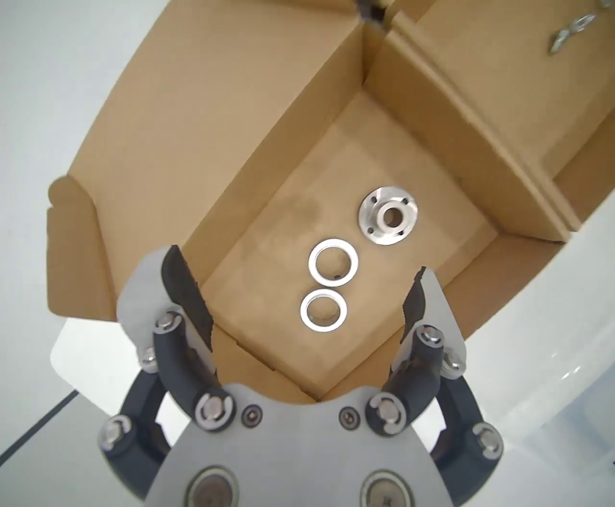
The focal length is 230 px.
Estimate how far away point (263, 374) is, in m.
0.259
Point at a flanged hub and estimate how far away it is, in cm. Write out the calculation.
Location: (379, 226)
Edge pixels: (366, 236), (409, 193)
Size in pixels = √((409 − 366)² + (236 − 193)²) = 61 px
Actual size ≈ 5.7 cm
Depth = focal length × actual size ÷ size in pixels = 230 × 5.7 ÷ 61 = 21.5 cm
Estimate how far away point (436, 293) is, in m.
0.100
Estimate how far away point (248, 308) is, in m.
0.261
